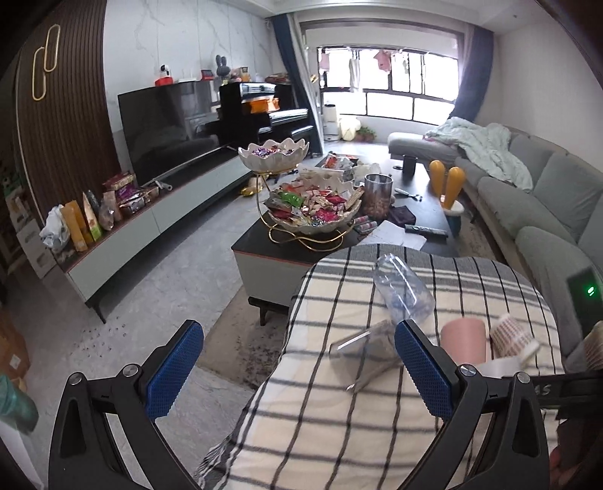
How far into the scene is pixel (337, 78), counting from the camera? Answer in feet. Number only.
10.9
Compare pixel (179, 429) with pixel (382, 68): which one is closer to the camera?
pixel (179, 429)
Please report the distance between the lens and pixel (187, 87). Answer in feet. Number only.
4.5
Pixel (261, 88) or pixel (230, 275), which one's closer?
pixel (230, 275)
distance from pixel (187, 87) to pixel (382, 68)? Answer in feet. Number only.
9.7
how far away is pixel (230, 275) from pixel (179, 429)
Answer in feet. Number only.
2.7
What's the depth to pixel (150, 336)? Answer in feet. Number only.
2.9
